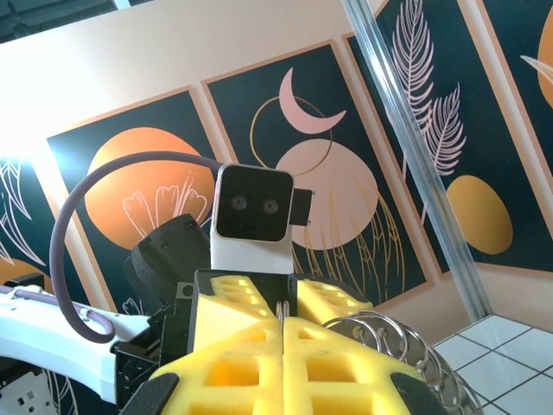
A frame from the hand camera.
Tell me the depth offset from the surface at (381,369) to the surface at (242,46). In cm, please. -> 70.1
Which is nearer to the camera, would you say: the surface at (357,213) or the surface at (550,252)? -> surface at (550,252)
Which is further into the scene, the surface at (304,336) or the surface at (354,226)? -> surface at (354,226)
